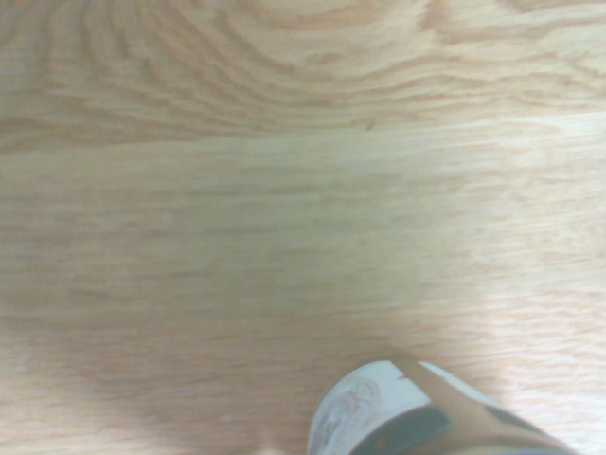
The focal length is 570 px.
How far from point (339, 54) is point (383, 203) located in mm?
45

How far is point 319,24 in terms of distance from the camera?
0.168 m

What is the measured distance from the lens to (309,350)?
0.162 meters

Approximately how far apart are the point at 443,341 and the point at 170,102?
0.103 m

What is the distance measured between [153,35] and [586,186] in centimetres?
13.2

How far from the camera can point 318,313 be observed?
16.3cm

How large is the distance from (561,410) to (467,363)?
0.096 feet

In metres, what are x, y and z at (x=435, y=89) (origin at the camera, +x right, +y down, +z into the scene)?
(0.038, -0.038, 0.167)

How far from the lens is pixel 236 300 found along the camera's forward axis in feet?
0.532

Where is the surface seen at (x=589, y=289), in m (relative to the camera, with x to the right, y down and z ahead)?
(0.081, 0.019, 0.165)

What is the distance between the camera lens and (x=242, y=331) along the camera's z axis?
162 millimetres

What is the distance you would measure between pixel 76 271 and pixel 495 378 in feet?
0.398

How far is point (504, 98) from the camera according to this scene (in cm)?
16.8

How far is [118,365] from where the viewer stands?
160 millimetres

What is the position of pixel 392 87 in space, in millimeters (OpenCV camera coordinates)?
(26, -39, 167)

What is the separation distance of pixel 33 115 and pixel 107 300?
5.7cm

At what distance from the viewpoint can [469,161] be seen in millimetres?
166

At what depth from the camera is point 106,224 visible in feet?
0.535
